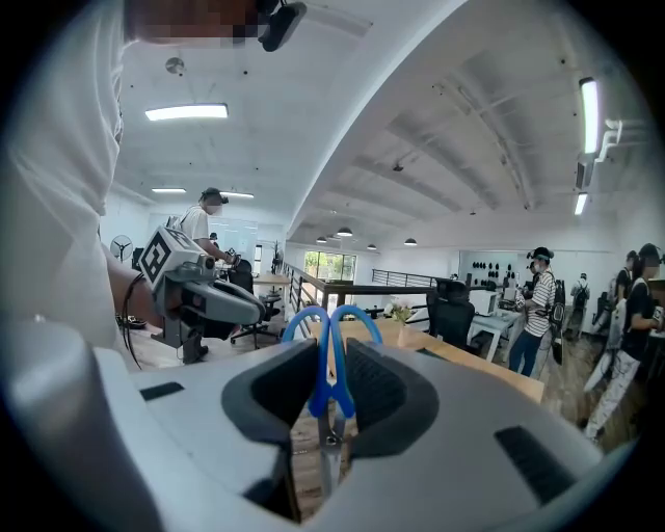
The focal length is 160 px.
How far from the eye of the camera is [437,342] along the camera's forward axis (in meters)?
0.855

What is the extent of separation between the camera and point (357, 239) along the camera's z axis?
6.714 meters

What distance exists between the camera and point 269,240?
5223mm

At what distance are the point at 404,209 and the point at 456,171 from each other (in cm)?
291.2

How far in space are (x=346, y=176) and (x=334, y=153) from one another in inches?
128.81

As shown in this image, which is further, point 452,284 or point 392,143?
point 392,143

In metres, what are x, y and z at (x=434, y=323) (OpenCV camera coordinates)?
(0.975, 0.577, 1.286)

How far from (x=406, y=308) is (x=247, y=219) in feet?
18.220

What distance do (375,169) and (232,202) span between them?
467.2 centimetres

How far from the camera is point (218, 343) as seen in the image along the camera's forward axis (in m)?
1.866

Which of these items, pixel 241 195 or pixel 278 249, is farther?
pixel 278 249

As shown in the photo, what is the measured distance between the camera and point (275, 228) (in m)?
5.245

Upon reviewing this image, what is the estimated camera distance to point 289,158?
3.418m

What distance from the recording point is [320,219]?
20.660 ft

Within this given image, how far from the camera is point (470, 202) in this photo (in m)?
4.106

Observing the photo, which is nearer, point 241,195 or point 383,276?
point 241,195

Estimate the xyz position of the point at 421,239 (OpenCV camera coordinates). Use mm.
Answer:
(3999, -1067, 6471)
